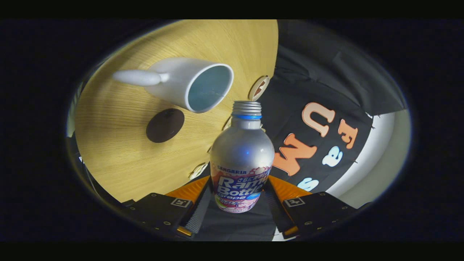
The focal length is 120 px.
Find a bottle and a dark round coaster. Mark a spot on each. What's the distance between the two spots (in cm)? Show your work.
Bottle: pixel (242, 148), depth ≈ 9.8 cm
Dark round coaster: pixel (166, 122), depth ≈ 21.6 cm
Gap across the image ≈ 15.6 cm
Depth gap = 21.6 - 9.8 = 11.8 cm
Distance = √(gap across the image² + depth gap²) = √(15.6² + 11.8²) = 19.6 cm
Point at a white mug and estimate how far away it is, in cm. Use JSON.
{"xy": [187, 81], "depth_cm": 9.7}
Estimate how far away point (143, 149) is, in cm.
18.3
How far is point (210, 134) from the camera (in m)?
0.439
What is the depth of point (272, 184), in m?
0.116
